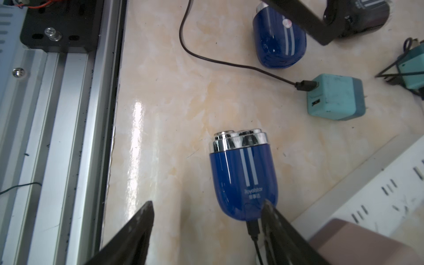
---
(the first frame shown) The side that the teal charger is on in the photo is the right.
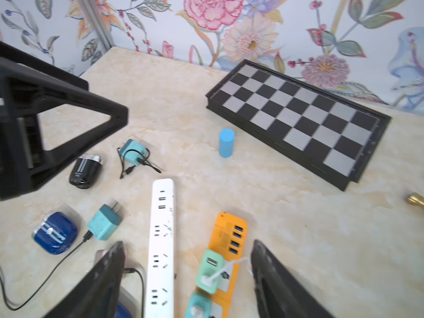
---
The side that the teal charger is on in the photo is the left.
